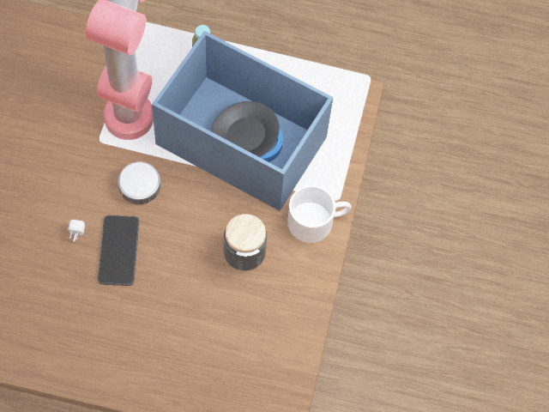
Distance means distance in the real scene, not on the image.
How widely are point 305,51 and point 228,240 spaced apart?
1.14 meters

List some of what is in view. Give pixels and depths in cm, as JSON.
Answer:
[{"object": "plug", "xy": [75, 228], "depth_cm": 253.1}, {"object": "jar", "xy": [244, 242], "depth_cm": 245.1}]

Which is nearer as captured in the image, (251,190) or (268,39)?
(251,190)

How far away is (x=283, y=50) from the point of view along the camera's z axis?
11.386 ft

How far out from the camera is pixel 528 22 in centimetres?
354.1

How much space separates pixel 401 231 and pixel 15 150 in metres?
1.08

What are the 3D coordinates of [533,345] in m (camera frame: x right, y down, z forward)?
(0.643, 0.345, 3.137)

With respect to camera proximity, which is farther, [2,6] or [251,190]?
[2,6]

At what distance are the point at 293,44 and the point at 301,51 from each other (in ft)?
0.10

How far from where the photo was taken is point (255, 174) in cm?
251.0

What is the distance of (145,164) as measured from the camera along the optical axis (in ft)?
8.49

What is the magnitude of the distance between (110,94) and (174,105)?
150 millimetres

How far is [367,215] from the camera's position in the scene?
327.0 centimetres

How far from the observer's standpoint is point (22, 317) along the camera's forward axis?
8.122ft

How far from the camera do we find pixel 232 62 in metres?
2.60

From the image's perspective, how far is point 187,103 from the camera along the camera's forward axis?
8.810 feet

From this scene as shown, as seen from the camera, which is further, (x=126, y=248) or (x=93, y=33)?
(x=126, y=248)

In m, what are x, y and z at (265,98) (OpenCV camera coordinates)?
(-0.019, -0.226, 2.655)
